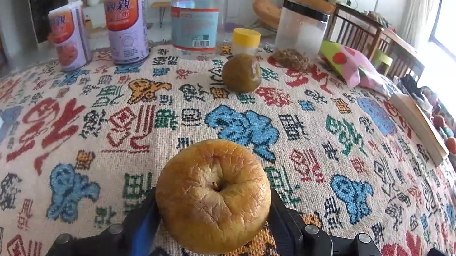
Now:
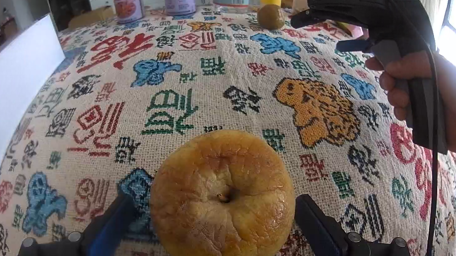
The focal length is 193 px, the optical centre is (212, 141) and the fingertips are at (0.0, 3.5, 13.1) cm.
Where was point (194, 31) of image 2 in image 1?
[131, 103]
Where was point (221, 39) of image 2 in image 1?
[162, 125]
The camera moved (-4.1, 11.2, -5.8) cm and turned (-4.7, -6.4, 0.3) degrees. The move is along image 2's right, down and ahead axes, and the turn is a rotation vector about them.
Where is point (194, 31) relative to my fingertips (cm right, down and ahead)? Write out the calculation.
Same point in image 1: (131, 103)
Lens distortion: too large to triangulate
Depth by eye ≈ 26.7 cm
Right of the camera ≈ -2.8 cm
Down from the camera ≈ -17.3 cm
Offset = (right, down, depth) - fingertips = (-2.8, -17.3, 26.7) - (0.0, 3.5, 13.1) = (-2.8, -20.8, 13.6) cm
Would closing now pinch that exact spot? no
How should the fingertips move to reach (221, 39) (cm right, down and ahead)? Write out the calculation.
Same point in image 1: (162, 125)
Lens distortion: too large to triangulate
Depth by eye ≈ 24.4 cm
Right of the camera ≈ 1.3 cm
Down from the camera ≈ -14.4 cm
Offset = (right, down, depth) - fingertips = (1.3, -14.4, 24.4) - (0.0, 3.5, 13.1) = (1.3, -17.9, 11.3) cm
Would closing now pinch that exact spot? no
